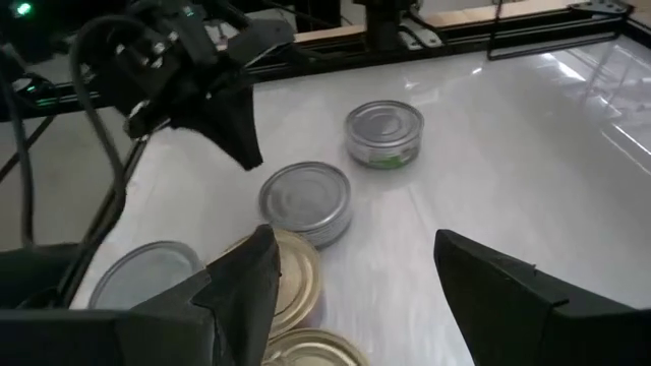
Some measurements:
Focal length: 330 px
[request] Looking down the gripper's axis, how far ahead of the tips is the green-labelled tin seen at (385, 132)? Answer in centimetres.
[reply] 25.9 cm
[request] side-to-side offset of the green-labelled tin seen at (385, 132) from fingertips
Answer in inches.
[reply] Right 1.9 in
